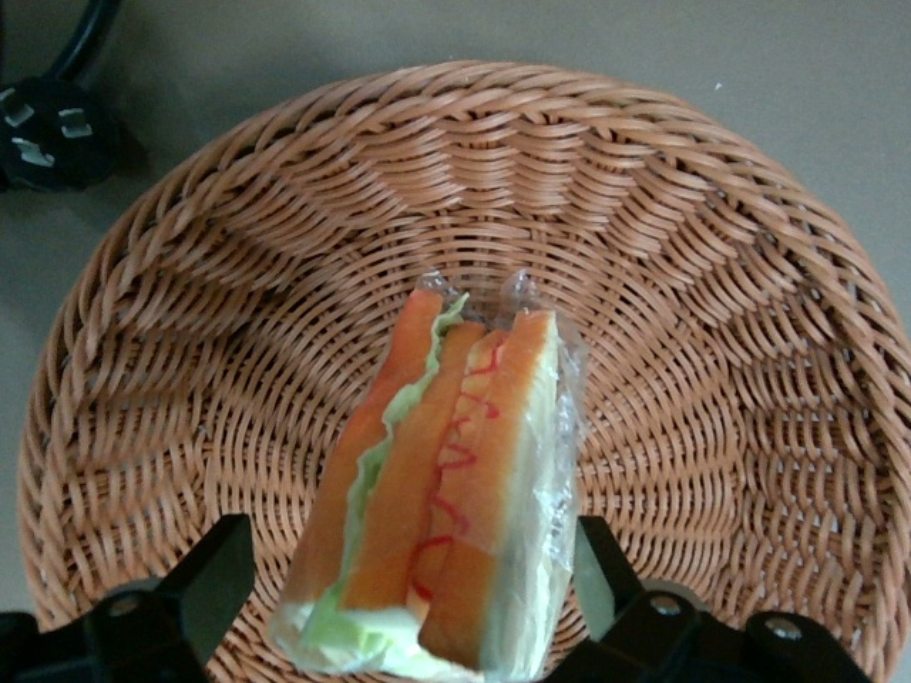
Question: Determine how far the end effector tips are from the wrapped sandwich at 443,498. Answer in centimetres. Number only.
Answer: 5.4

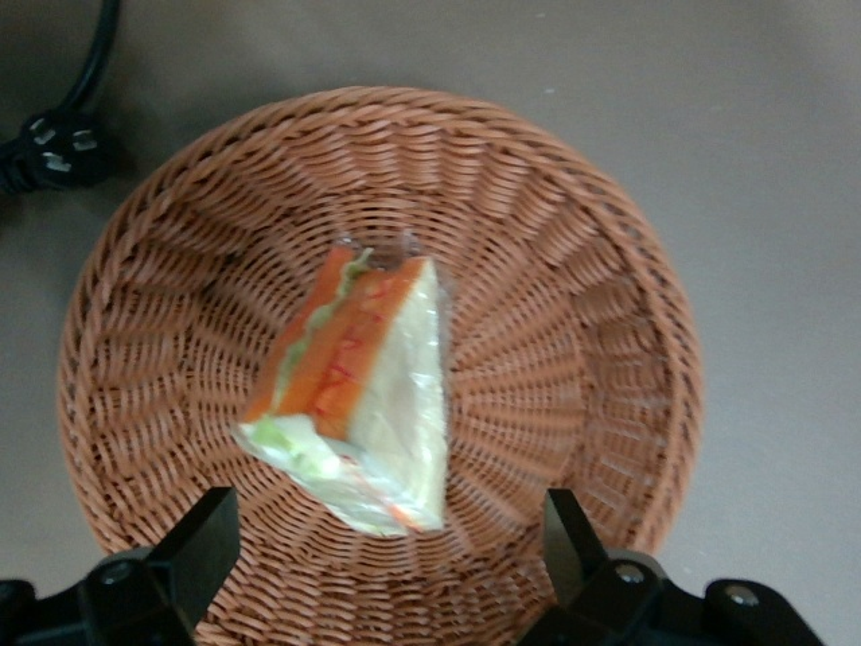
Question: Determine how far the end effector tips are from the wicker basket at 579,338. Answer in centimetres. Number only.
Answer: 14.9

